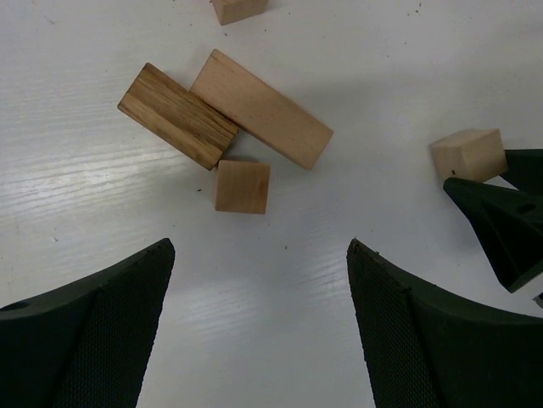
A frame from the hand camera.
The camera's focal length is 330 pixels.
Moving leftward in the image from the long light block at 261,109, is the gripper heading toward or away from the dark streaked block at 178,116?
Toward
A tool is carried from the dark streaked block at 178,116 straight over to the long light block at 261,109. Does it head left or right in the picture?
Right
